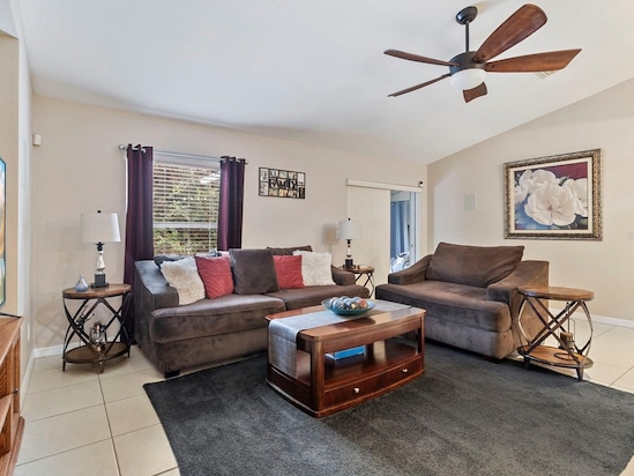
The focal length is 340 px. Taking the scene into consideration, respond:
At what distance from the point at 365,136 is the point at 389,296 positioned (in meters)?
2.18

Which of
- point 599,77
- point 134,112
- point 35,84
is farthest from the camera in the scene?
point 599,77

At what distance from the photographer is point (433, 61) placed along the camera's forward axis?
2.41 meters

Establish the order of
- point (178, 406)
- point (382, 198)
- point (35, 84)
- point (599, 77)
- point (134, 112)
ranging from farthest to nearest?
1. point (382, 198)
2. point (599, 77)
3. point (134, 112)
4. point (35, 84)
5. point (178, 406)

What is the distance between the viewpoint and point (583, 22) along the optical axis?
9.85 feet

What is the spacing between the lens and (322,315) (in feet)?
8.34

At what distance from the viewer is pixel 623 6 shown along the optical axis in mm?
2910

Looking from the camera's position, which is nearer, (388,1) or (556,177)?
(388,1)

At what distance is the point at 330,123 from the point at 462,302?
246cm

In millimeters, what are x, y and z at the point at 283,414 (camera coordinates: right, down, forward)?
(-207, 1068, 2089)

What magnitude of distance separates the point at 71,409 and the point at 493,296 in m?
3.30

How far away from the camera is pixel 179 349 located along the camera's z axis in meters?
2.55

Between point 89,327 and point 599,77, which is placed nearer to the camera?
point 89,327

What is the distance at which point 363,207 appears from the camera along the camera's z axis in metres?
5.37

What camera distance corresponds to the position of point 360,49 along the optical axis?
285 cm

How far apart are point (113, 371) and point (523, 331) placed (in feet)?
11.5

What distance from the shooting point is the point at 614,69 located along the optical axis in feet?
12.9

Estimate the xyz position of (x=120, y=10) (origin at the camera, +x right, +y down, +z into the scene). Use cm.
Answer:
(-126, -145, 213)

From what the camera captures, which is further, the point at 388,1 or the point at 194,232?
the point at 194,232

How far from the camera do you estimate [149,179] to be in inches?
131

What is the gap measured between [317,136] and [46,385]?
3.73 meters

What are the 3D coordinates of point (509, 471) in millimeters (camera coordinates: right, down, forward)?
(885, 1077, 1644)

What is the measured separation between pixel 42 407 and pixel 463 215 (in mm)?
5622
